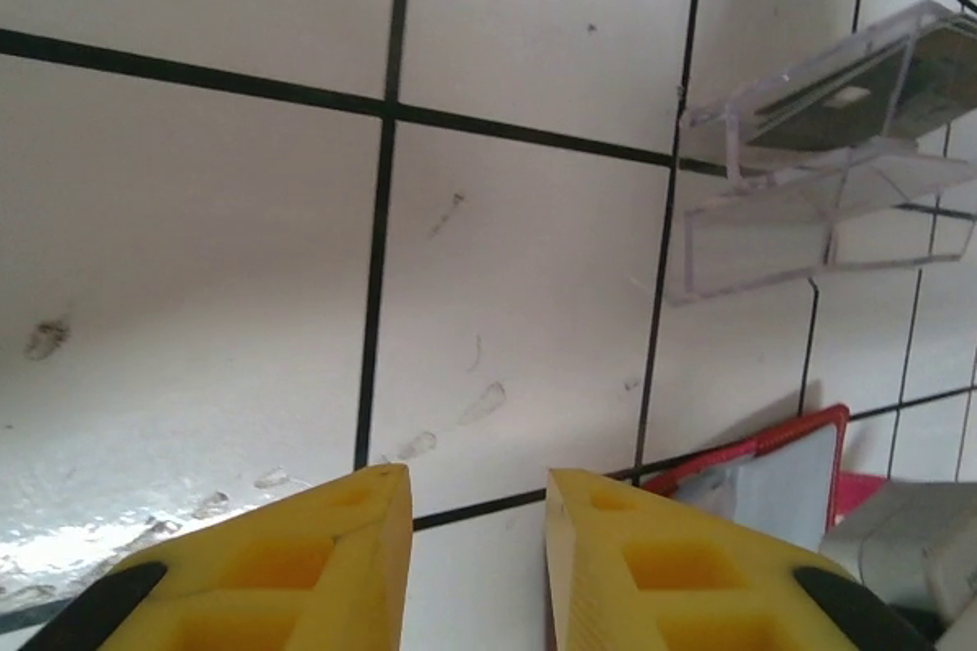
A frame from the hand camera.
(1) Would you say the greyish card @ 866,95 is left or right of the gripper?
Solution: right
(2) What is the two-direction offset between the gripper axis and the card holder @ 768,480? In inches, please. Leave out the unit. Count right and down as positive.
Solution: [+4.4, +4.4]
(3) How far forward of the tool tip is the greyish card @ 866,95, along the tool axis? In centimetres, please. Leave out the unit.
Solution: 10.8
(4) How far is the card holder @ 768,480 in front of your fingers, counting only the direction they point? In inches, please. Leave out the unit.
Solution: 4.5
